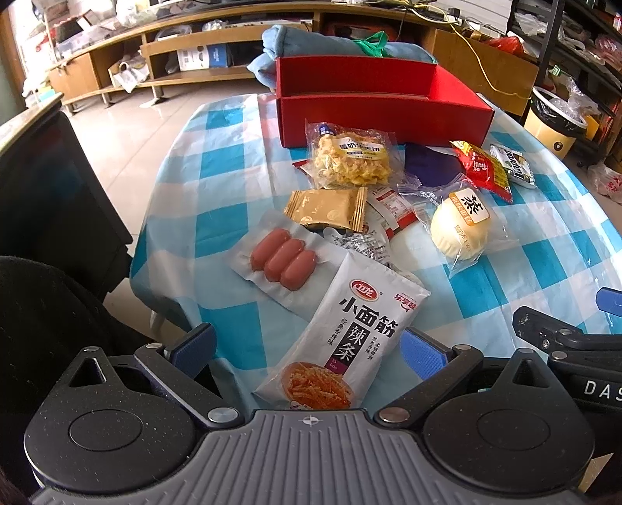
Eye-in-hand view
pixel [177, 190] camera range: 11.8 inches.
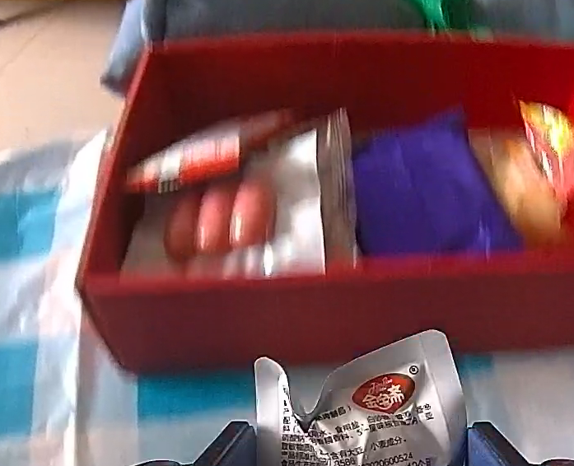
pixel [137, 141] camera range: 12.4 inches.
